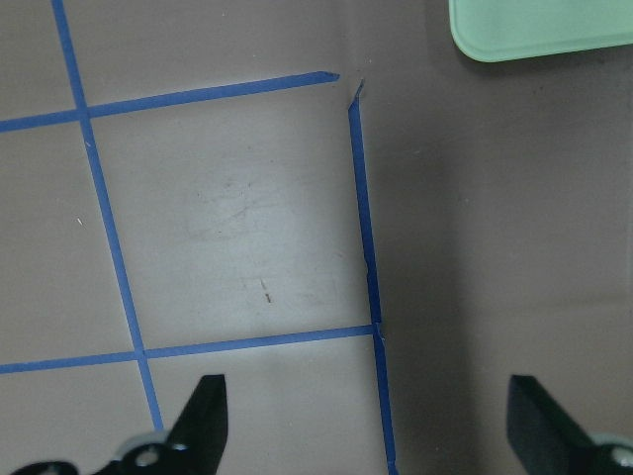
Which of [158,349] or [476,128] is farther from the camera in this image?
[158,349]

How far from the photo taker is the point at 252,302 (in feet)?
1.49

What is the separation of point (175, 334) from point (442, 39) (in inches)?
14.68

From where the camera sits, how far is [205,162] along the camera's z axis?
0.42 meters

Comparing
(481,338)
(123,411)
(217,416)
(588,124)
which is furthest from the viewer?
(123,411)

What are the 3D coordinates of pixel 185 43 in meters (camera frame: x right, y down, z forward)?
(-0.120, -0.167, 0.398)

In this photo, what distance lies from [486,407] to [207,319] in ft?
0.98

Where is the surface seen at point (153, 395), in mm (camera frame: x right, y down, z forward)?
(-179, 166, 484)

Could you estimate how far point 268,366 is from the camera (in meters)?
0.47

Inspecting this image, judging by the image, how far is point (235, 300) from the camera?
45.4cm

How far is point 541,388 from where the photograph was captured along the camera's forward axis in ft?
0.42

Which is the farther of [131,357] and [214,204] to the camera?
[131,357]

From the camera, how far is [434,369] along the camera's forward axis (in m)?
0.47

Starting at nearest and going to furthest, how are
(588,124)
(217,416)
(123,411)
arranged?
1. (217,416)
2. (588,124)
3. (123,411)

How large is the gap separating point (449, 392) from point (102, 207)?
38.7 centimetres

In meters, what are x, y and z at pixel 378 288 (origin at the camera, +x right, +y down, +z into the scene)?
(0.052, 0.050, 0.447)

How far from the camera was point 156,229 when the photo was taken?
1.440 ft

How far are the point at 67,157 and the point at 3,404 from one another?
283mm

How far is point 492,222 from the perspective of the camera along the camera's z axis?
42.8 cm

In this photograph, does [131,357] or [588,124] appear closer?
[588,124]

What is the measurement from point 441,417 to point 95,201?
40.5 cm

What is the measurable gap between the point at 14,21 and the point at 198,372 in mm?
363

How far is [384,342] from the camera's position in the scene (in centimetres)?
46.0
